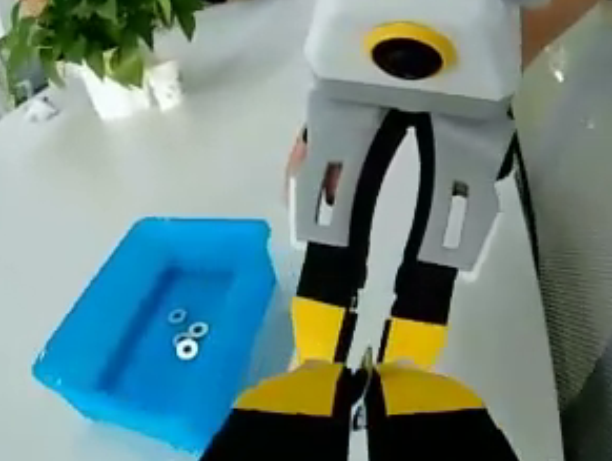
Of point (228, 312) and point (339, 51), nearest the camera position is point (339, 51).
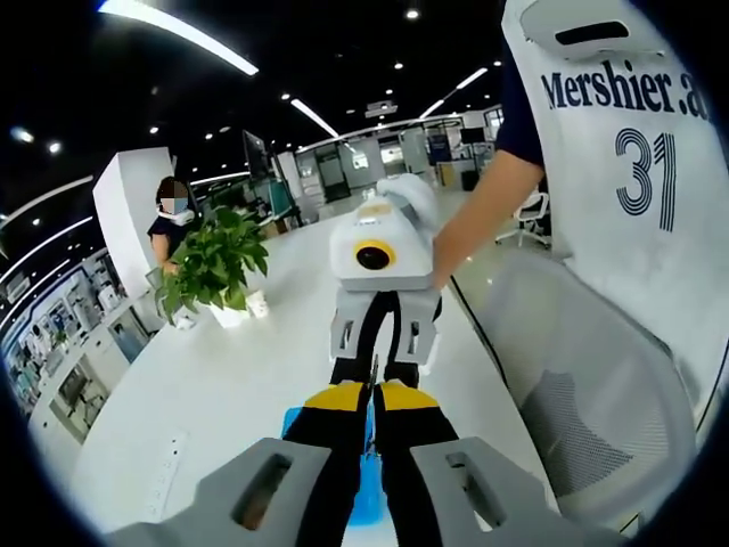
Of point (251, 409) and point (408, 341), nearest the camera position is point (408, 341).
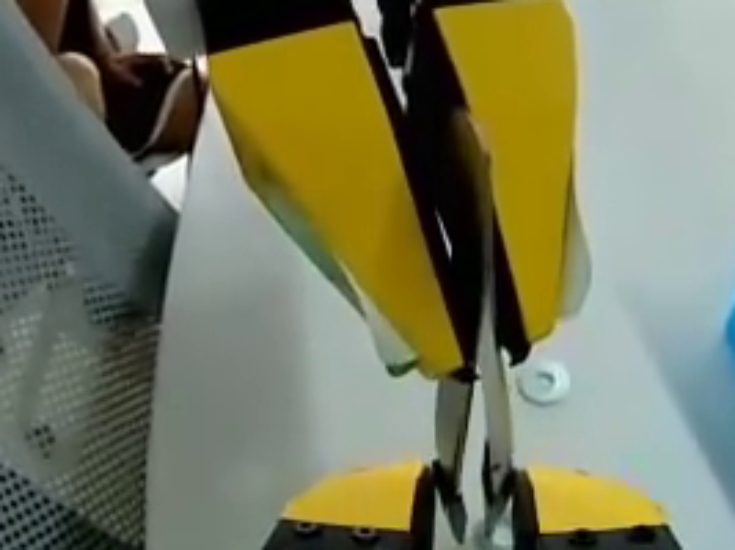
Of the loose washer at pixel (543, 378) and point (708, 15), nearest the camera position is the loose washer at pixel (543, 378).
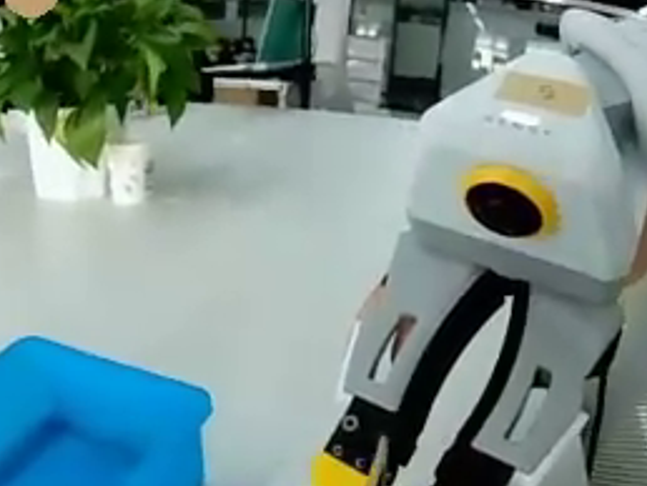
Of point (557, 261) and point (43, 454), nearest the camera position is point (557, 261).
